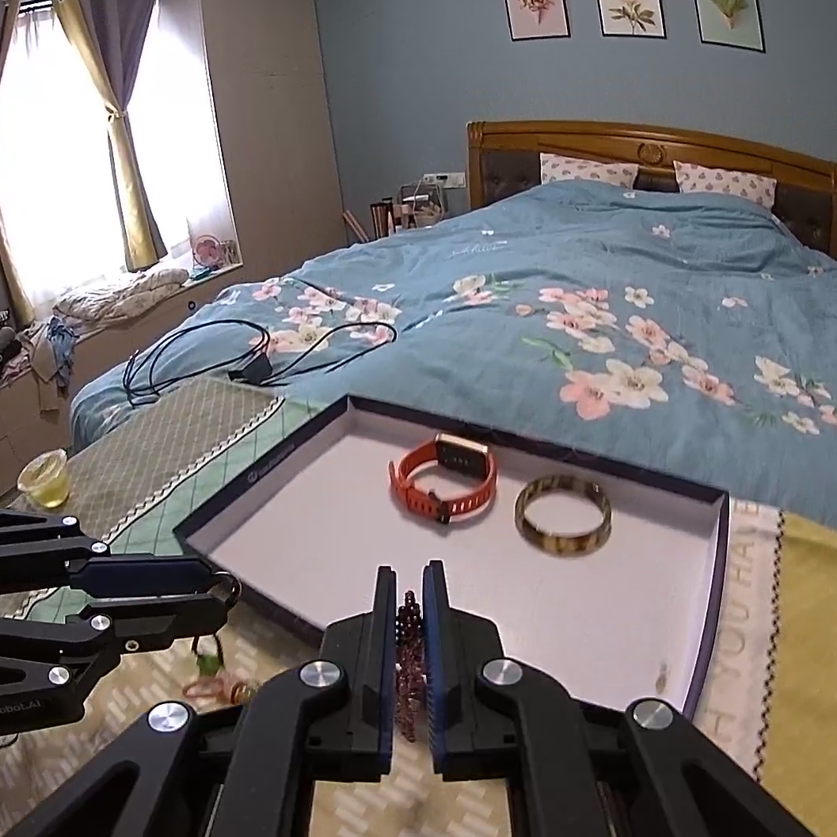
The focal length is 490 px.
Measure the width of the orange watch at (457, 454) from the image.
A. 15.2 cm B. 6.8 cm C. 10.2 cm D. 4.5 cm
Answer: B. 6.8 cm
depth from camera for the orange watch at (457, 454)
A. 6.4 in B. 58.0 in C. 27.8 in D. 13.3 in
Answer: D. 13.3 in
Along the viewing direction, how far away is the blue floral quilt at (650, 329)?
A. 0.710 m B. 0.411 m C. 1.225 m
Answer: A. 0.710 m
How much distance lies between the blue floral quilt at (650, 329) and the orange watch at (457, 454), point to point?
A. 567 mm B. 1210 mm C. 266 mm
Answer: A. 567 mm
